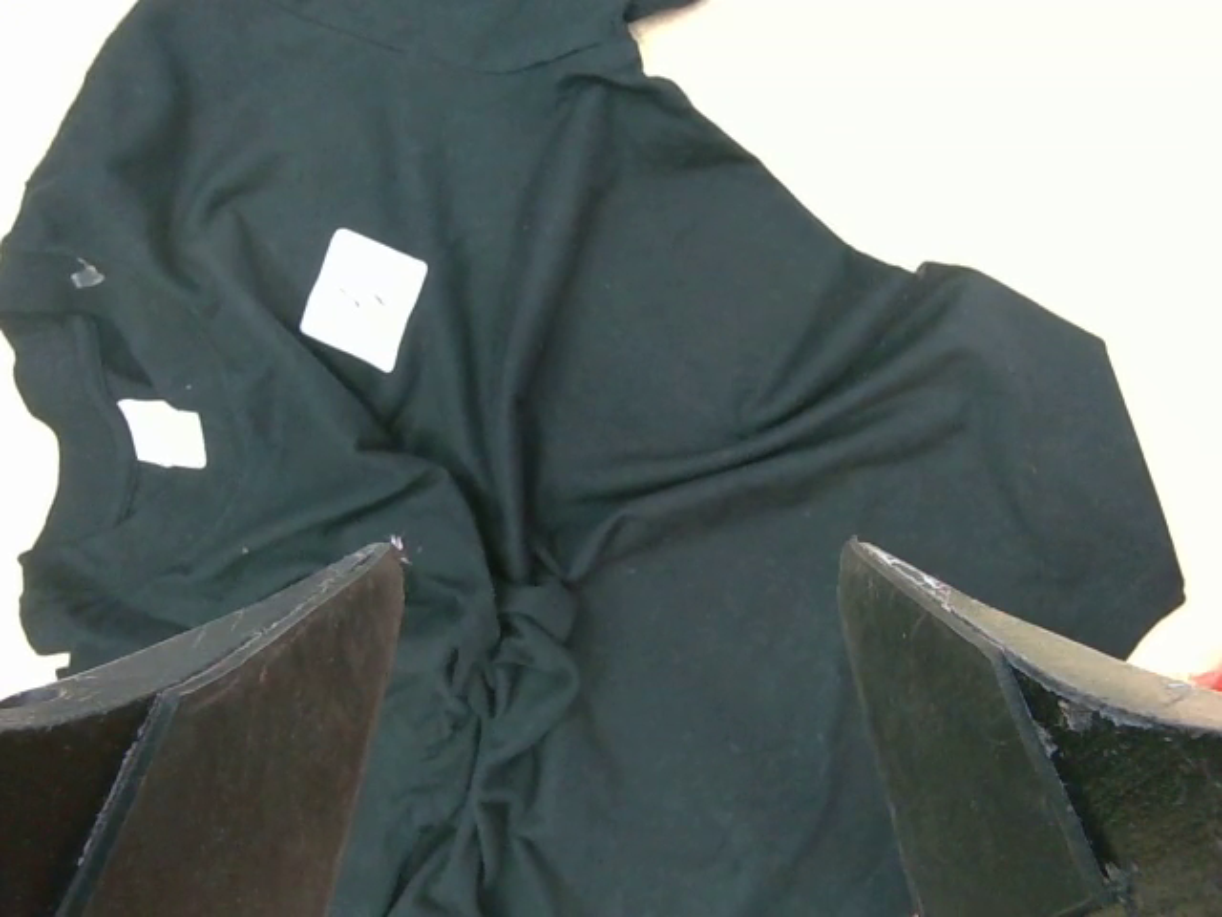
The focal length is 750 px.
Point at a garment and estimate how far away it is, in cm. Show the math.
Pixel: (802, 363)
Edge pixels: (60, 458), (1142, 458)
Size in pixels = 1142 - 60 = 1082 px
Physical size ≈ 48.6 cm
Depth = focal length * physical size / size in pixels = 750 * 48.6 / 1082 = 33.7 cm
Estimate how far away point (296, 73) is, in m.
0.313
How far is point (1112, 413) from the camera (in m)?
0.337
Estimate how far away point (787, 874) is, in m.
0.354
